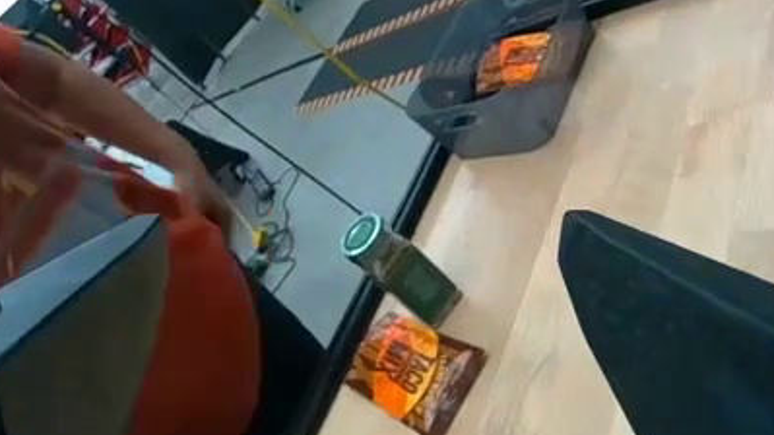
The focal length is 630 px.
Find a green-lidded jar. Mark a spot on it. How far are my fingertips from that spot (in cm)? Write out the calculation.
Where the fingertips would meet: at (362, 246), depth ≈ 11.0 cm
Green-lidded jar: at (390, 259), depth ≈ 51.3 cm
Forward = object depth − fingertip depth = 51.3 − 11.0 = 40.3 cm
Right of the fingertips ≈ 6.1 cm
Down from the fingertips ≈ 8.1 cm
Straight-line distance = √(forward² + right² + down²) = √(40.3² + 6.1² + 8.1²) = 41.6 cm
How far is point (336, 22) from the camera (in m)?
4.398
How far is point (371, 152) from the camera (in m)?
2.753
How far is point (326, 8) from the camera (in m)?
4.790
